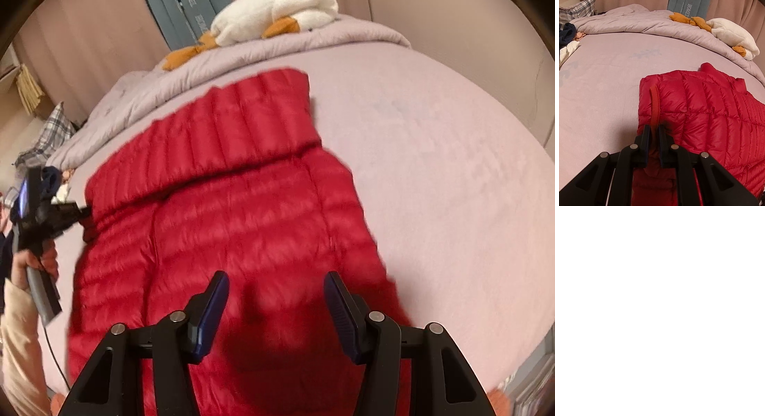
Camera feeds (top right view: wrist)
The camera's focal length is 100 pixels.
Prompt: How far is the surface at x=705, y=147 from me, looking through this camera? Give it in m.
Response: 0.106

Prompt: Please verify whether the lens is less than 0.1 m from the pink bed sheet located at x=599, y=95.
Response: no

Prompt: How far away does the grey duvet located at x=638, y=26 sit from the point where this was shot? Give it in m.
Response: 0.365

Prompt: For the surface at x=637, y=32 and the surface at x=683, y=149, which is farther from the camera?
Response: surface at x=637, y=32

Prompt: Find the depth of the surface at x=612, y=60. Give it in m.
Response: 0.238

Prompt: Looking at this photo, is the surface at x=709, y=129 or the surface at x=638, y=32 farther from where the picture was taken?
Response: surface at x=638, y=32

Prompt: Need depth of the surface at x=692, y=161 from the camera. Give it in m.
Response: 0.065

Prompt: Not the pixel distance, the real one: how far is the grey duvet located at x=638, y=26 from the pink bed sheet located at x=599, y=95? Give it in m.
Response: 0.412

